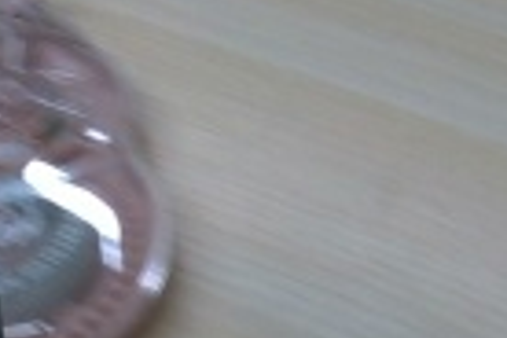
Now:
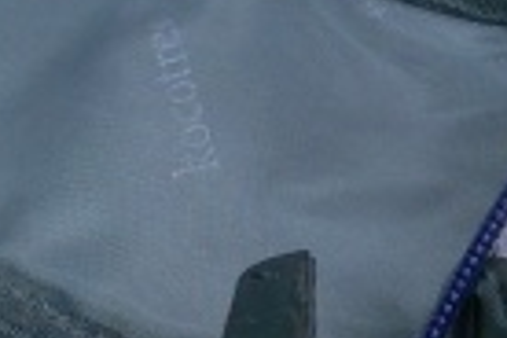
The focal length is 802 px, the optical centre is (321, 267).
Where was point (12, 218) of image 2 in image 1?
out of view
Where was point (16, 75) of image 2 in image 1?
out of view
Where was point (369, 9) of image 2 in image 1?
out of view
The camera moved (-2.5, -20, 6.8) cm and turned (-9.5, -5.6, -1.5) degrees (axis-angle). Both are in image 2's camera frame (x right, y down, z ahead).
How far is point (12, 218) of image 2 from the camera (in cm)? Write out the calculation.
In image 1: out of view, so can't triangulate
Depth ≈ 14.8 cm
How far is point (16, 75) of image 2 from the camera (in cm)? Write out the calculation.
In image 1: out of view, so can't triangulate
Depth ≈ 16.5 cm
